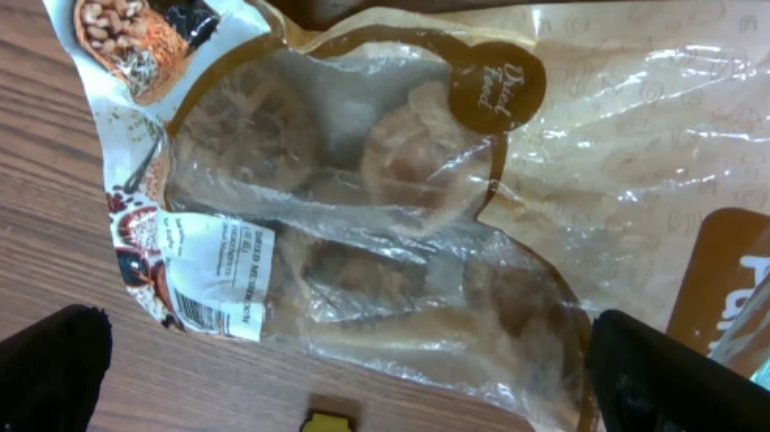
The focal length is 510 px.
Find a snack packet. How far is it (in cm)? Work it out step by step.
Position in the image: (410, 184)
Opposite edges: (424, 382), (446, 14)
Span in the image = sqrt((446 - 424)^2 + (382 - 14)^2) = 369 px
Real span: about 10.1 cm
Depth = focal length * real span / span in the image = 510 * 10.1 / 369 = 14.0 cm
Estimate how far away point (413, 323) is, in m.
0.15
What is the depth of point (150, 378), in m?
0.22
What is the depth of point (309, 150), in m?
0.14
